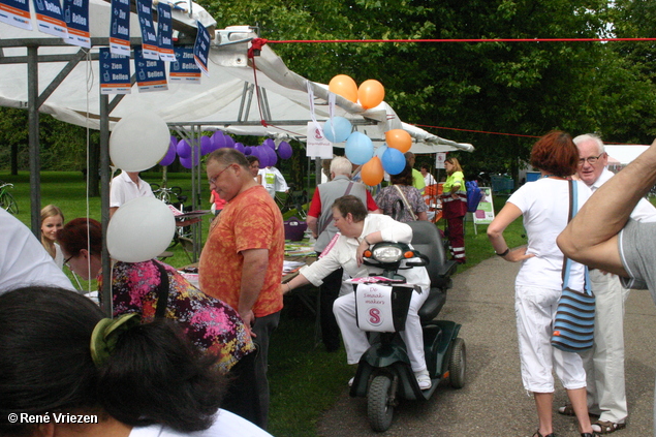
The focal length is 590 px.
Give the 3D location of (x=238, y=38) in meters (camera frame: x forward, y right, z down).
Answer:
(3.53, -0.54, -1.08)

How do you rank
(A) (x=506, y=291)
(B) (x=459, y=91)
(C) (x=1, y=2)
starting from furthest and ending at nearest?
(B) (x=459, y=91) → (A) (x=506, y=291) → (C) (x=1, y=2)

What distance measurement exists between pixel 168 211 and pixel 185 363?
1581 millimetres

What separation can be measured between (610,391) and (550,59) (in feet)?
52.9

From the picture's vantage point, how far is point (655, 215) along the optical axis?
2425mm

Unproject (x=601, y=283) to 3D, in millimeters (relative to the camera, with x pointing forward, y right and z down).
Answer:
(4011, 1876, 446)

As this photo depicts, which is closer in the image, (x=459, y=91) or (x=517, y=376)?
(x=517, y=376)

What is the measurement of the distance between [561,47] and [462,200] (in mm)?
9500

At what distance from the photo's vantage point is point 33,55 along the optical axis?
269cm

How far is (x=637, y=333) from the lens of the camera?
6488mm

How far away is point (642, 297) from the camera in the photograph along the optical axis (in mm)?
8482

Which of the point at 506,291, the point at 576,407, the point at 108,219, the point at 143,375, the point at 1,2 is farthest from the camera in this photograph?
the point at 506,291

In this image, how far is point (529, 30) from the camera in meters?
18.1

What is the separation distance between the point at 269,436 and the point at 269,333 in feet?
7.99

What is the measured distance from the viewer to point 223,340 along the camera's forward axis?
2.58 m

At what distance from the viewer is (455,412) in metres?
4.42

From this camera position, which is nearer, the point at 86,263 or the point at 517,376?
the point at 86,263

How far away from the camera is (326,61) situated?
1328 cm

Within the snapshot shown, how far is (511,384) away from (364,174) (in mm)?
2914

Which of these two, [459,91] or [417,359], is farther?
[459,91]

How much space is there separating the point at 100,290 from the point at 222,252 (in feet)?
2.97

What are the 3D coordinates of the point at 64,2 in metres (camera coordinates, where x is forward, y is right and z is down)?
(2.15, -0.97, -0.79)

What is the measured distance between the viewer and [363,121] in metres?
6.55
